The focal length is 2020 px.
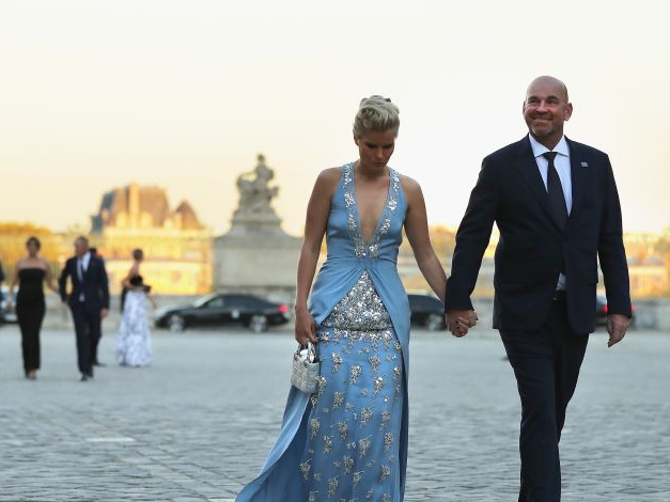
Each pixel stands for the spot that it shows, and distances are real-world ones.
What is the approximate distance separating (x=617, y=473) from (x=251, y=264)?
149ft

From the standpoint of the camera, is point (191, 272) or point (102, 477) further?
point (191, 272)

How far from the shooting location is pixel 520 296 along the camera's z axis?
313 inches

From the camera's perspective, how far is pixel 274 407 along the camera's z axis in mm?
17135

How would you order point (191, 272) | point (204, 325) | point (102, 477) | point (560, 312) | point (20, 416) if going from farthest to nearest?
point (191, 272) > point (204, 325) > point (20, 416) > point (102, 477) > point (560, 312)

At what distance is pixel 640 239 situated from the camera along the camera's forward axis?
191 ft

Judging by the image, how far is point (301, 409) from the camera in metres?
8.05

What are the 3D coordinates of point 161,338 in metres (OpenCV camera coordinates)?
(-3.91, 1.96, 45.56)

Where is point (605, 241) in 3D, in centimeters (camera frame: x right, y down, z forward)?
(109, -4, 810)

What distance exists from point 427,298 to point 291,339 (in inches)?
334

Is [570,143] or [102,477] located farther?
[102,477]

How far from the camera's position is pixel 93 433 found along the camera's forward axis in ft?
45.7

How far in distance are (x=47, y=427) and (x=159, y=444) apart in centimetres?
169

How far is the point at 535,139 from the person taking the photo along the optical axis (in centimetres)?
807

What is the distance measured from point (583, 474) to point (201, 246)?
151 feet

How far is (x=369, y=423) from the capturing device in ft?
26.1

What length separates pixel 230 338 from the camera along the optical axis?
4609 cm

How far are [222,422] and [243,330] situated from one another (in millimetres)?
37053

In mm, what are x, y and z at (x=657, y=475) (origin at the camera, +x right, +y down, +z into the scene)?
(1744, 1216, 10903)

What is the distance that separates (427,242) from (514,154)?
49 cm

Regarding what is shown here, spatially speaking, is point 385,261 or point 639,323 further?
point 639,323

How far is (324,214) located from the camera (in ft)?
26.9

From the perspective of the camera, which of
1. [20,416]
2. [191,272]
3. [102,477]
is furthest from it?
[191,272]
